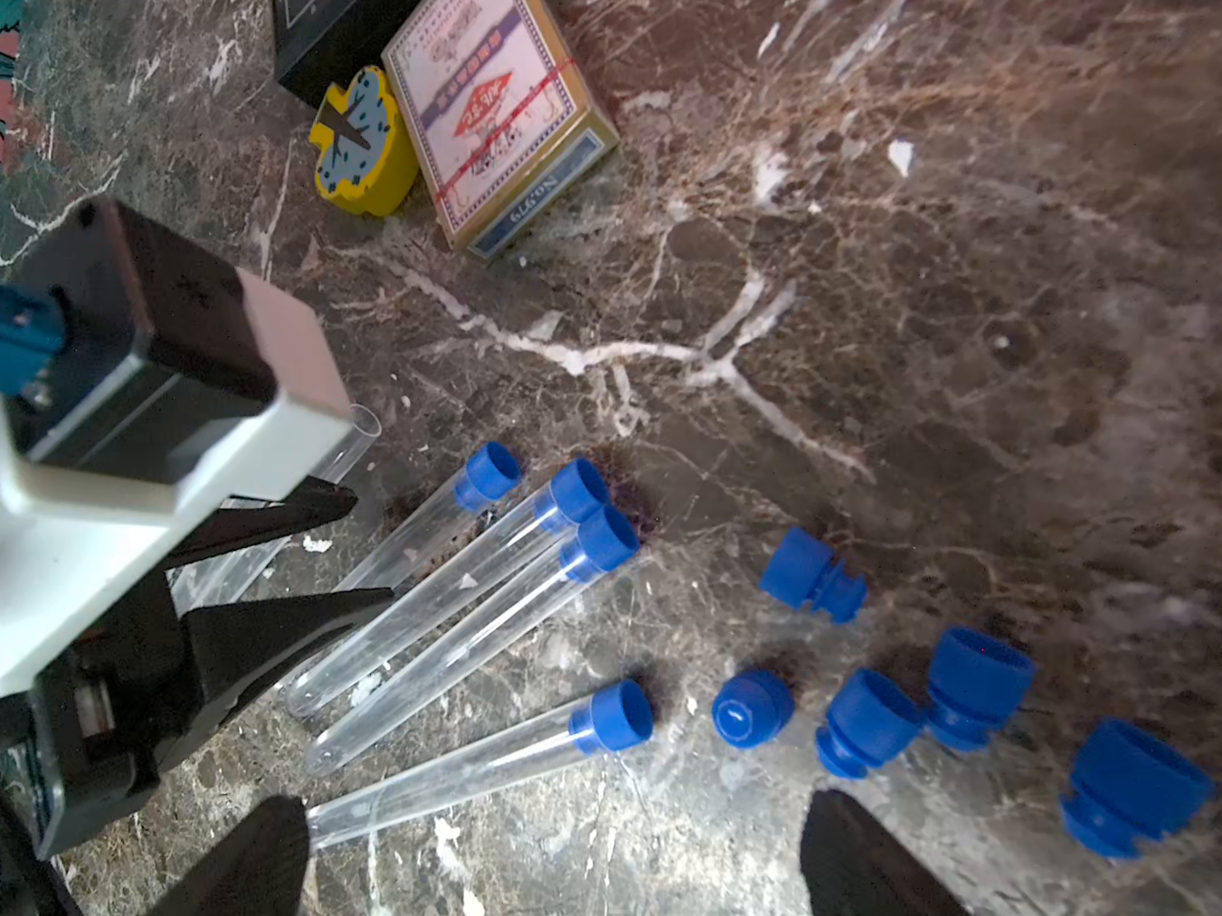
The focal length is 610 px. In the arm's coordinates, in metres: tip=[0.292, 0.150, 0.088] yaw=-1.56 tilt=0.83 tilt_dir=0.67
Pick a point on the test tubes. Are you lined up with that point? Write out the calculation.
Test tubes: pixel (462, 771)
Spot straight below the gripper: (712, 729)
Error right in the picture ≈ -0.085 m
Error up in the picture ≈ -0.023 m
Picture right, in the arm's axes = (cos(yaw), sin(yaw)) = (cos(-1.56), sin(-1.56)) = (0.011, -1.000)
Picture up, in the arm's axes = (-sin(yaw), cos(yaw)) = (1.000, 0.011)
Move = error right · picture right + error up · picture up = -0.085 · (0.011, -1.000) + (-0.023) · (1.000, 0.011) = (-0.024, 0.085) m
New position = tip + move = (0.292, 0.150) + (-0.024, 0.085) = (0.268, 0.235) m
Distance to move = √((-0.024)² + 0.085²) = 0.088 m
Lined up (within 0.02 m)? 0.088 ≥ 0.02, so no
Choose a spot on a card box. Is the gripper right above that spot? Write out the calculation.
Card box: pixel (491, 97)
Spot straight below the gripper: (712, 729)
Error right in the picture ≈ -0.056 m
Error up in the picture ≈ 0.177 m
Picture right, in the arm's axes = (cos(yaw), sin(yaw)) = (cos(-1.56), sin(-1.56)) = (0.011, -1.000)
Picture up, in the arm's axes = (-sin(yaw), cos(yaw)) = (1.000, 0.011)
Move = error right · picture right + error up · picture up = -0.056 · (0.011, -1.000) + 0.177 · (1.000, 0.011) = (0.176, 0.058) m
New position = tip + move = (0.292, 0.150) + (0.176, 0.058) = (0.468, 0.208) m
Distance to move = √(0.176² + 0.058²) = 0.185 m
Lined up (within 0.02 m)? 0.185 ≥ 0.02, so no
